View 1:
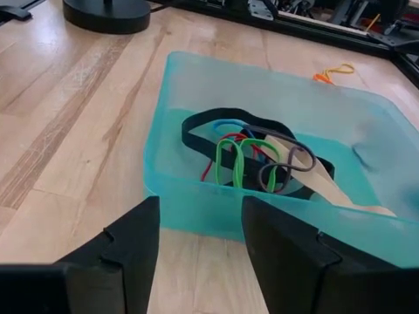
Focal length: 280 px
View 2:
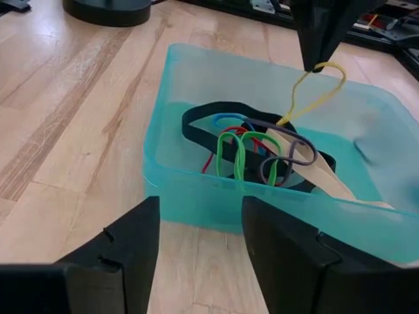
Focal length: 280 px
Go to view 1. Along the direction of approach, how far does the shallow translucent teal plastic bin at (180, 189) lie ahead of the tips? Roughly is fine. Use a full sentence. Along where the gripper points, the separation between its tips and the shallow translucent teal plastic bin at (180, 189) is 7 cm.
